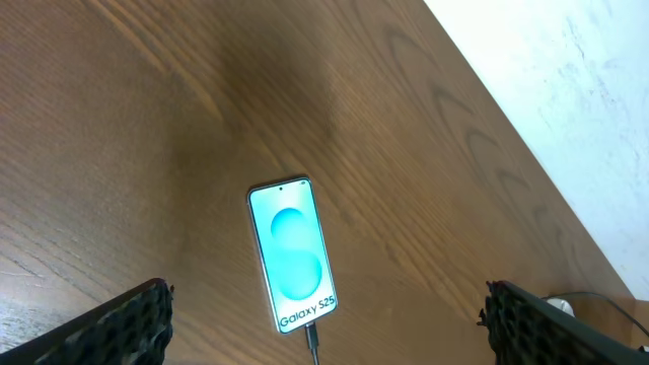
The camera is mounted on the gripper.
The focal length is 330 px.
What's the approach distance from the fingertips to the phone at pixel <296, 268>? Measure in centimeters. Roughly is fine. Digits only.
19
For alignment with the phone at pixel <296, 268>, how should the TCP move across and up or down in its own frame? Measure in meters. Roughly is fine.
left 0.03 / down 0.15
